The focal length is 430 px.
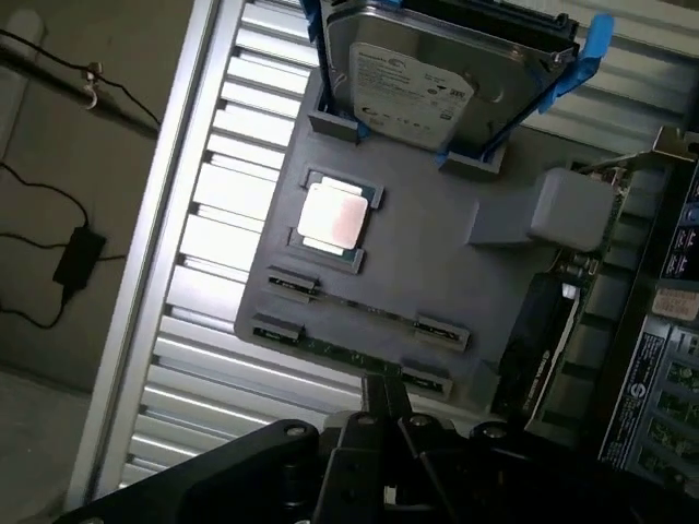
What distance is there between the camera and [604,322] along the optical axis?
0.314 metres

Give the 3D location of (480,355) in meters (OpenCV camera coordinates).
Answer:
(0.095, 0.064, 0.310)

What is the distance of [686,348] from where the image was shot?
0.275 m

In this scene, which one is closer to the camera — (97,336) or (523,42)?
(523,42)

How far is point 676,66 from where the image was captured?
0.307 metres

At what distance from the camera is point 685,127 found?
0.965ft

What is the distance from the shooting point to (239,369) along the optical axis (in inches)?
12.84

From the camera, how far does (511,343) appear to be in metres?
0.280

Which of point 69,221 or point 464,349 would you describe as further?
point 69,221

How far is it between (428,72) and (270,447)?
0.169 meters

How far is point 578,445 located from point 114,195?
1249mm

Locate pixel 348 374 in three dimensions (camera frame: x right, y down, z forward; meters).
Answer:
(0.000, 0.080, 0.321)

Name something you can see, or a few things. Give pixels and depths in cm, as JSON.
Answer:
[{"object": "grey holder", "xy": [438, 274], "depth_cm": 30.9}, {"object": "CPU chip", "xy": [333, 213], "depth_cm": 29.6}, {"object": "ram", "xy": [352, 354], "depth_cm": 31.3}]

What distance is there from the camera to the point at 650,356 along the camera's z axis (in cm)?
29.4

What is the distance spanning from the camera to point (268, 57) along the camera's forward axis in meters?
0.319

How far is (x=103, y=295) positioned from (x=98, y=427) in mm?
1011

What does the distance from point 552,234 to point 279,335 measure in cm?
18.9

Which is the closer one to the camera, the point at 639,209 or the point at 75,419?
the point at 639,209
